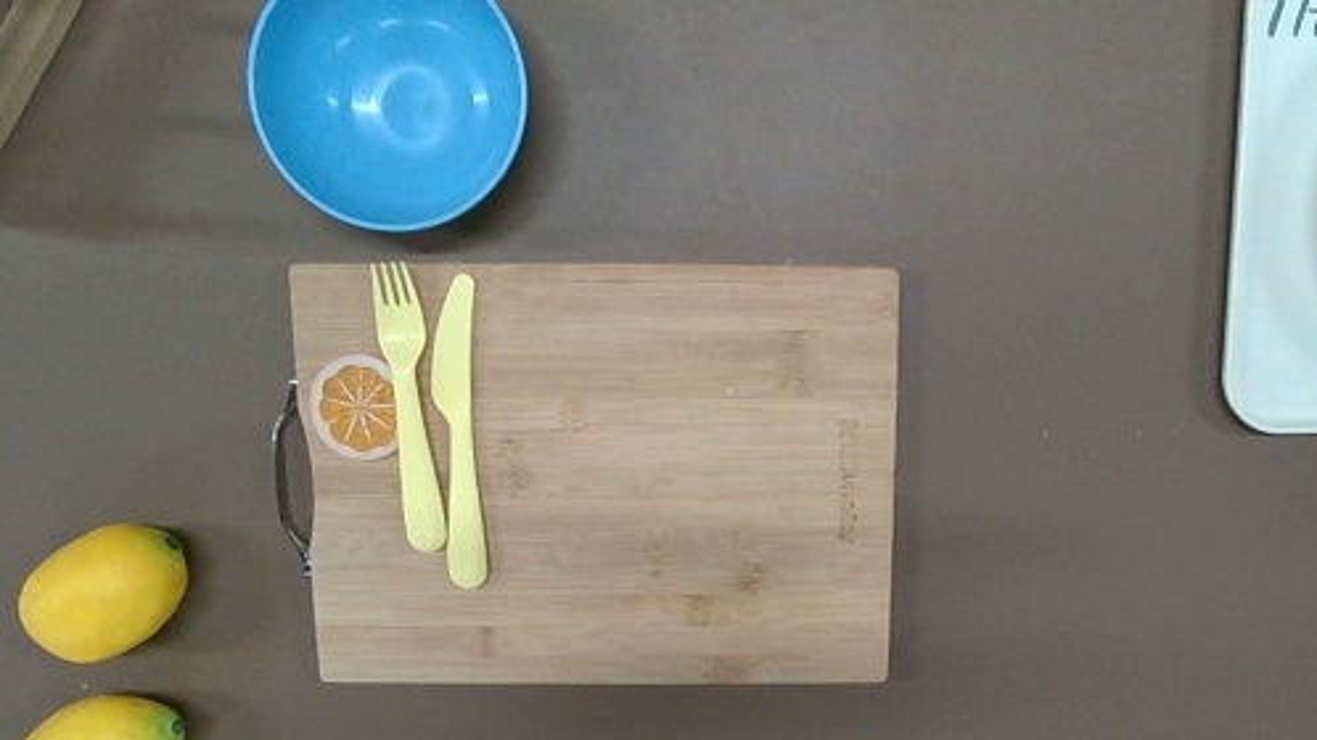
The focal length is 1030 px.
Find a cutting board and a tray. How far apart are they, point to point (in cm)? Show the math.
Cutting board: at (688, 424), depth ≈ 56.7 cm
Tray: at (1310, 366), depth ≈ 58.3 cm
Difference across the image ≈ 35.6 cm
Depth difference = 58.3 − 56.7 = 1.6 cm
Total distance = √(difference across the image² + depth difference²) = √(35.6² + 1.6²) = 35.6 cm
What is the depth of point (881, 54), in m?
0.55
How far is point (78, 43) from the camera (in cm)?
53.5
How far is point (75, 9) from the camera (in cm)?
52.8
